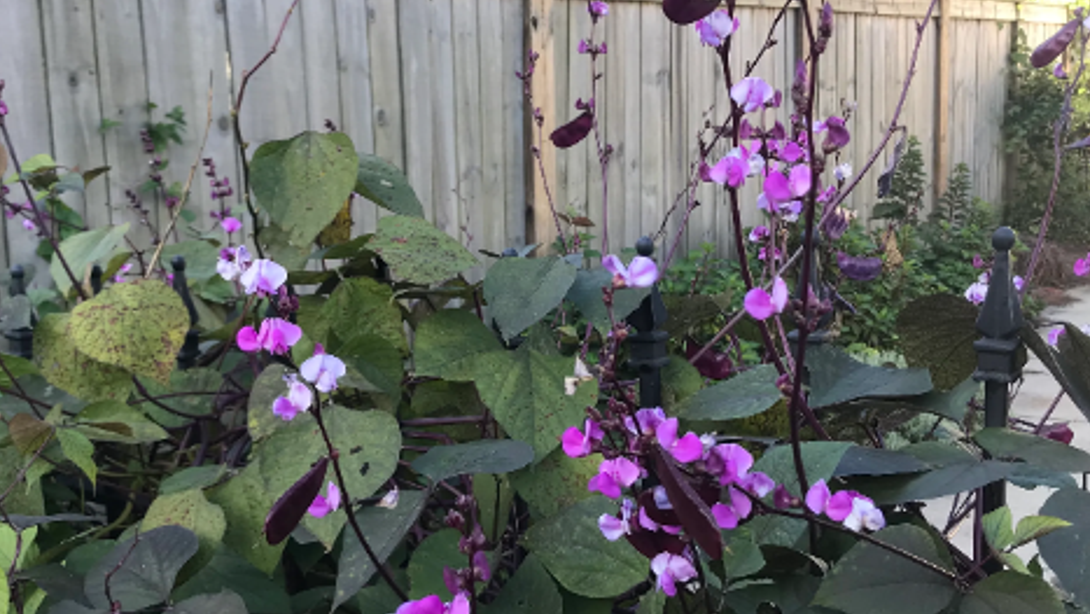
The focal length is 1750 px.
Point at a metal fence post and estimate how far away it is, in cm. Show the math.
Position in the image: (997, 356)
Opposite edges: (981, 559), (1007, 227)
Span in the image = sqrt((1007 - 981)^2 + (559 - 227)^2) = 333 px
Real span: about 21.8 cm
Depth = focal length * real span / span in the image = 1750 * 21.8 / 333 = 114.6 cm
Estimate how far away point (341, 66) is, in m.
3.065
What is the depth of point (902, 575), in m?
0.978
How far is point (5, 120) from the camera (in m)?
2.554
